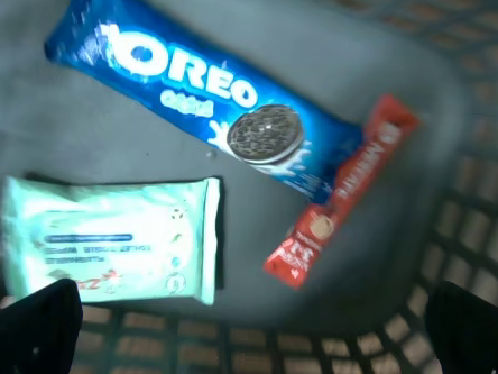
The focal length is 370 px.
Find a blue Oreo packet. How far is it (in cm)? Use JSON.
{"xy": [116, 38], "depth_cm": 20.2}
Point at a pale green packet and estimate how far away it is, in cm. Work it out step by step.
Pixel: (122, 238)
Opposite edges: (5, 240), (215, 240)
Span in pixels = 215 − 5 = 210 px
Actual span ≈ 12.6 cm
Depth = focal length × actual span / span in pixels = 370 × 12.6 / 210 = 22.2 cm
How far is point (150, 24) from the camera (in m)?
0.20
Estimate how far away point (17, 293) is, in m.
0.22
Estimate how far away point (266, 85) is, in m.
0.23
